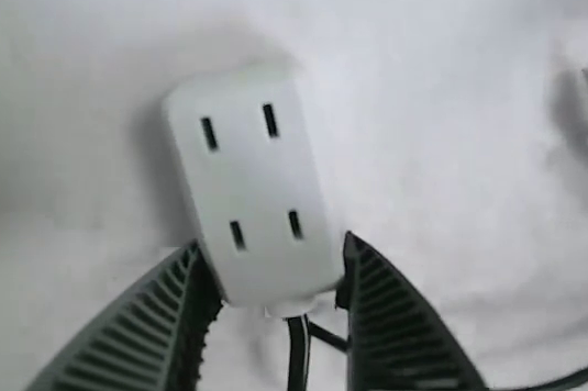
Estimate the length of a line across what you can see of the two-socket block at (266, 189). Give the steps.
True size ~ 2.7 cm
Opposite edges: (192, 213), (317, 173)
Size in pixels = sqrt((317 - 192)**2 + (213 - 173)**2) = 131 px
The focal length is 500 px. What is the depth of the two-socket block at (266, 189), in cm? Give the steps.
Distance from the camera = focal length * true size / size in pixels = 500 * 2.7 / 131 = 10.3 cm
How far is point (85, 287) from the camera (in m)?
0.121
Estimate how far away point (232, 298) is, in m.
0.109
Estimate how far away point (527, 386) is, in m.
0.131
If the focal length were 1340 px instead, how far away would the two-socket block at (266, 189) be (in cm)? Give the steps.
Distance from the camera = focal length * true size / size in pixels = 1340 * 2.7 / 131 = 27.6 cm
